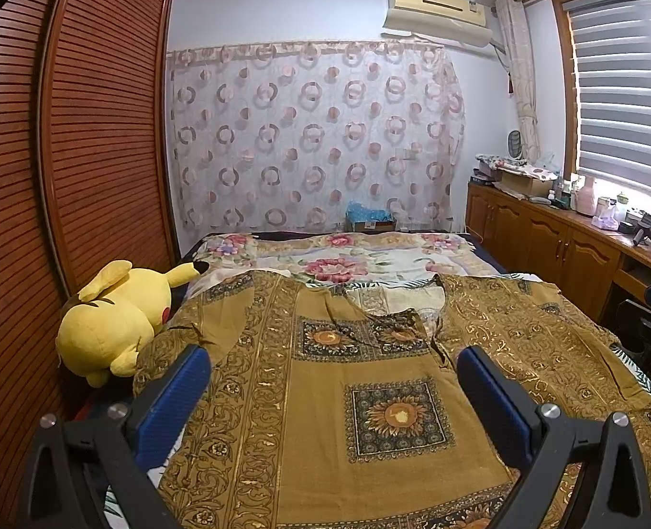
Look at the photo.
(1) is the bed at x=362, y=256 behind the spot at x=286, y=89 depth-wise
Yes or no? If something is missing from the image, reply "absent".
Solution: No
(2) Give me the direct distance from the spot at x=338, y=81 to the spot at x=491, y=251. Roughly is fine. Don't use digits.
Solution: Six feet
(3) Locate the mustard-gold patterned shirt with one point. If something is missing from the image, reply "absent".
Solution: x=386, y=376
